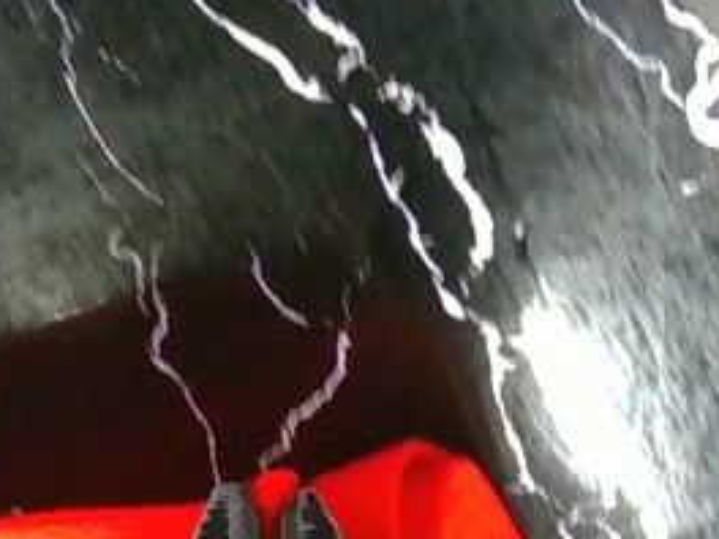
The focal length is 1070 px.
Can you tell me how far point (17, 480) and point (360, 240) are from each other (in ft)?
0.28

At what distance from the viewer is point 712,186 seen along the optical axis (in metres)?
0.19

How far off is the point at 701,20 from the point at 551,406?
0.07 metres

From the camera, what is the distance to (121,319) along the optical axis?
199 mm

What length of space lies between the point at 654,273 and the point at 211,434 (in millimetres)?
88

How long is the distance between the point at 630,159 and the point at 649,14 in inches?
0.92

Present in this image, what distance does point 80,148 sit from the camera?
0.19 meters

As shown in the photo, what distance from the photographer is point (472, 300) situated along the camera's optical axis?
0.20m

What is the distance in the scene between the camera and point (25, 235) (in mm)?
194

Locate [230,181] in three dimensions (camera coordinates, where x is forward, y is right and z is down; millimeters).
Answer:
(190, -23, -15)

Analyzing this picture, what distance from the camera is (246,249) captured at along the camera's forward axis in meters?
0.19

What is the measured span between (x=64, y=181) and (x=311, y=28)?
0.05 metres

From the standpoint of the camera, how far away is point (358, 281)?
19.5 cm

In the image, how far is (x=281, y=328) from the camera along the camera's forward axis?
0.651ft

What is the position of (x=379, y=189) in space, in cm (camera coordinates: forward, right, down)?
(19.0, 0.3, -1.4)

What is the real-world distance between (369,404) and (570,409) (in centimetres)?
3.8

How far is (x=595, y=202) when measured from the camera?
7.46 inches

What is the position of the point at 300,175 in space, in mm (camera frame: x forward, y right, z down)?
(190, -11, -16)
